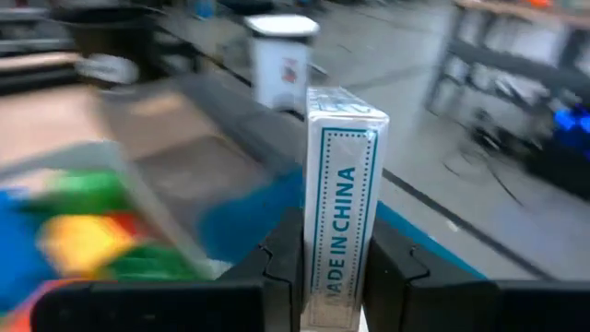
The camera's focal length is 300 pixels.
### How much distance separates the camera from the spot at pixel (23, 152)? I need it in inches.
14.2

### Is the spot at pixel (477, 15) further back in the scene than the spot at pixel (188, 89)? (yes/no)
Yes.

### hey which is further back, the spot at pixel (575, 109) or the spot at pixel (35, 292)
spot at pixel (575, 109)

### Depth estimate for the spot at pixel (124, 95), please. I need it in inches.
17.9

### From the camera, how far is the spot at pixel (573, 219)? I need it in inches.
61.0

